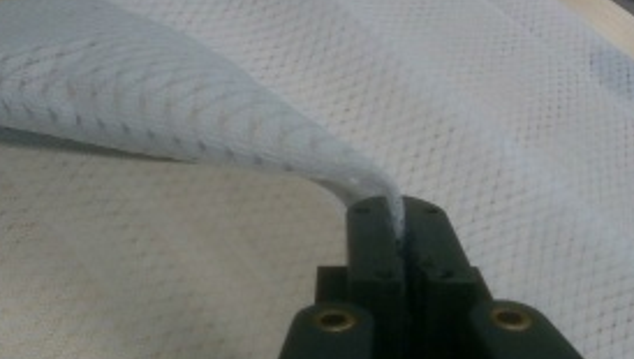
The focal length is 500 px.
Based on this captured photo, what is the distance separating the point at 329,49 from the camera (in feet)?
0.84

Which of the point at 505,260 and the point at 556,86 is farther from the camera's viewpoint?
the point at 556,86

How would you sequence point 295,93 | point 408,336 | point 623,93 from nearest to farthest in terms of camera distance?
point 408,336 → point 295,93 → point 623,93

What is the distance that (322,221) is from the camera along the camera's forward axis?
0.20m

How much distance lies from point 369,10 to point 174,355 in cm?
20.8

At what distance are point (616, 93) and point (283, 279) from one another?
255 millimetres

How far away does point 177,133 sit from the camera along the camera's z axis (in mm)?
126

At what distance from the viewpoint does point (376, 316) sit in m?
0.08

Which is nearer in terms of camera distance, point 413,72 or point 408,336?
point 408,336

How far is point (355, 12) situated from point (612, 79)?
0.587ft

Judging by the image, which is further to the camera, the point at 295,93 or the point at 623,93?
the point at 623,93

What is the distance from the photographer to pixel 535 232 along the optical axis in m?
0.23

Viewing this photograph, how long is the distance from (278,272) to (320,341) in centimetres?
12.5

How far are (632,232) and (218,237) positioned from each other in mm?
206

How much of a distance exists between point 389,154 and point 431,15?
122 millimetres

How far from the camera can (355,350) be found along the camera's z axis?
0.06 meters

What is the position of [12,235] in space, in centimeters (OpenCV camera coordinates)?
(-10.4, 1.9, 17.6)

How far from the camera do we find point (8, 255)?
172 mm

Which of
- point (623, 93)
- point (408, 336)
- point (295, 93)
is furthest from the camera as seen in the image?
point (623, 93)

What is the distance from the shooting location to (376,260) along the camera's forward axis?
8.3 centimetres

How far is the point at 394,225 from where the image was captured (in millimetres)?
99

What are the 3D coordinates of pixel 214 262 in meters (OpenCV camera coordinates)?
(-0.037, 0.031, 0.186)

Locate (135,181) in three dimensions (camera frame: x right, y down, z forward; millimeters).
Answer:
(-69, 1, 196)
